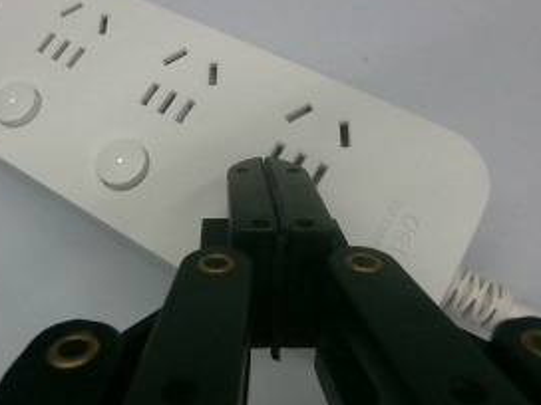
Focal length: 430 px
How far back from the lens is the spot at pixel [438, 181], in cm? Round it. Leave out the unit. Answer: 11
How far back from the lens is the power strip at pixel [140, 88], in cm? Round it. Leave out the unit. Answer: 13
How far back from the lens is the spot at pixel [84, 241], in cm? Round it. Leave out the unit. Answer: 14
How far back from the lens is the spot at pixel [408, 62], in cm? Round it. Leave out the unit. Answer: 16
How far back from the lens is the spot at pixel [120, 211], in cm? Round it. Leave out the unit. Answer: 11
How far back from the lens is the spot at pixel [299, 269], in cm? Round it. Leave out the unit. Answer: 8
